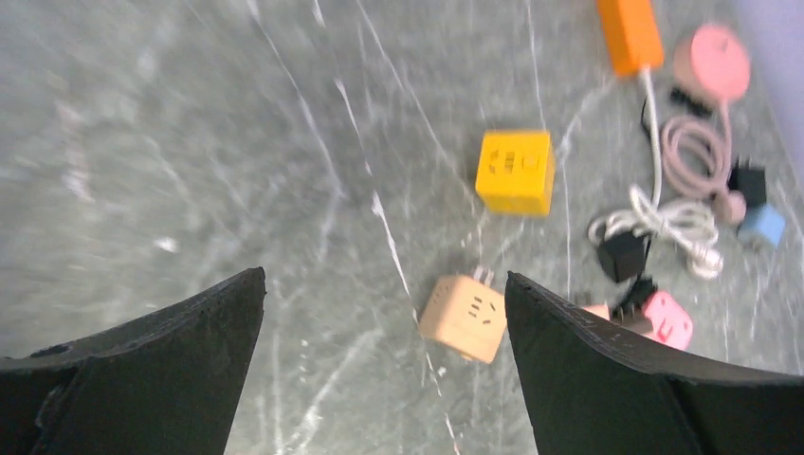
With left and right reversed by mistake, which of the beige cube socket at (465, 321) or the pink plug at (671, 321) would be picked as 'the one on the right'?
a) the beige cube socket
b) the pink plug
a) the beige cube socket
Scanning this photo from bottom to top, which of the yellow cube at (518, 160) or the beige cube socket do you reach last?
a) the yellow cube
b) the beige cube socket
a) the yellow cube
Would the pink plug have to move leftward in the image to sit directly above or below the beige cube socket?
a) no
b) yes
b) yes
